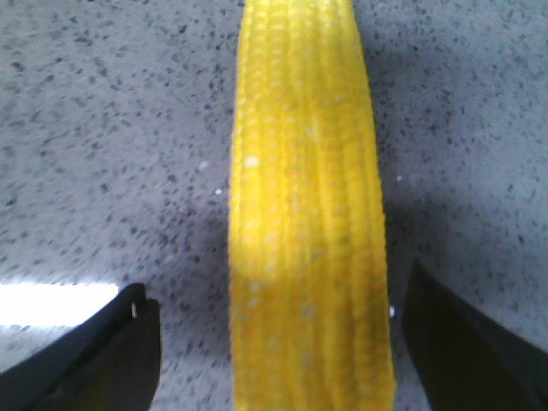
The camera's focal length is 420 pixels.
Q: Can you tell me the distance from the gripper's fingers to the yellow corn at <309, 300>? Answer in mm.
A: 8 mm.
